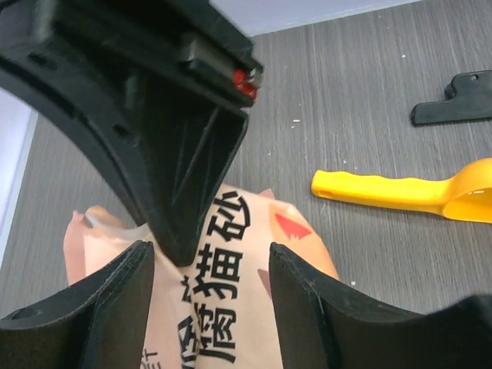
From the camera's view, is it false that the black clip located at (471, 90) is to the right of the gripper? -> no
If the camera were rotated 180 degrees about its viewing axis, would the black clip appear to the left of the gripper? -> yes
